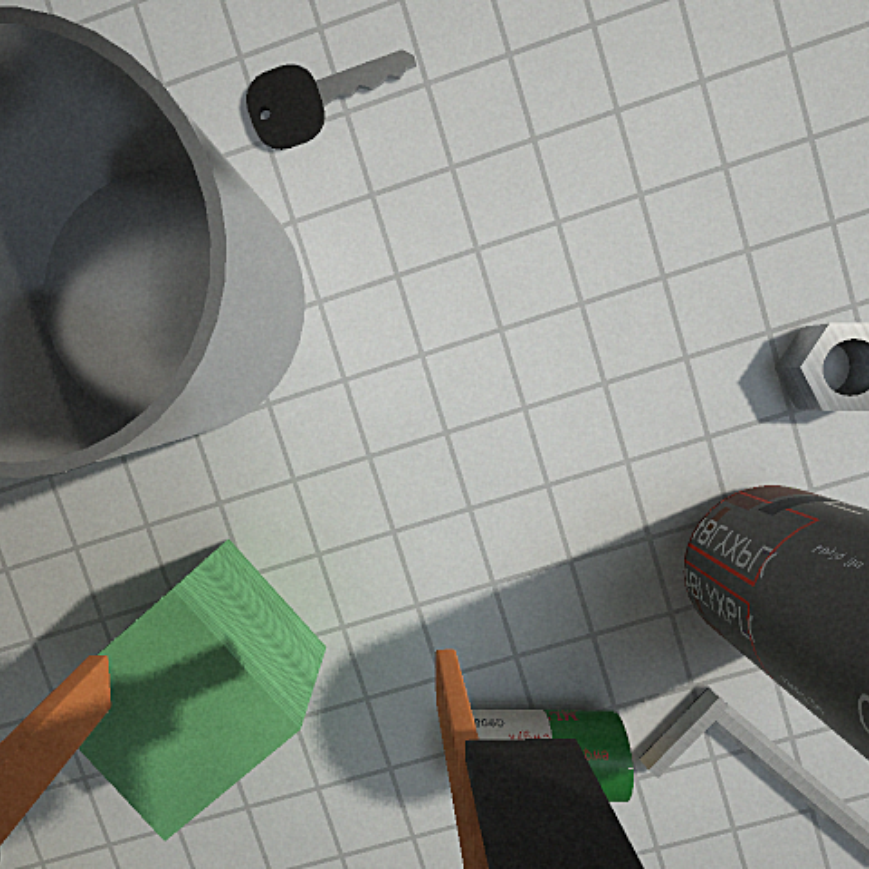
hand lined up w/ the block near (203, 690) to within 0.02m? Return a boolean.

False

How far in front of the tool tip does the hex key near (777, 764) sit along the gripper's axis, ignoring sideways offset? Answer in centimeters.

8.7cm

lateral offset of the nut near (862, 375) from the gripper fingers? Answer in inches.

Right 6.5in

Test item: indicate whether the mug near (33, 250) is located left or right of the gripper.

Left

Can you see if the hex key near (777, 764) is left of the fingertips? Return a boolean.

False

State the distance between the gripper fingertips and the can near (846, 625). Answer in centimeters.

11.6cm

